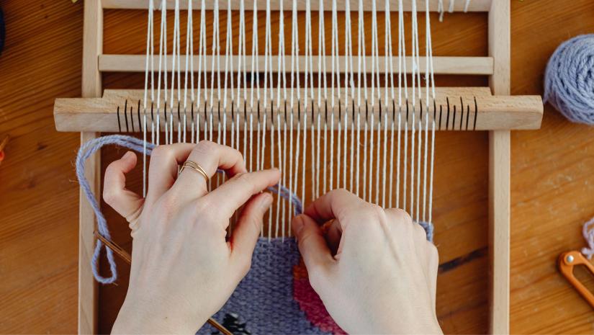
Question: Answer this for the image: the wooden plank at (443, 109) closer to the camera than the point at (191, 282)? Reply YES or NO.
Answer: NO

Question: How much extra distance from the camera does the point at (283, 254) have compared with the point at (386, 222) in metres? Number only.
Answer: 0.087

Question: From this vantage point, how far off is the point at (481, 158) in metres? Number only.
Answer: 0.675

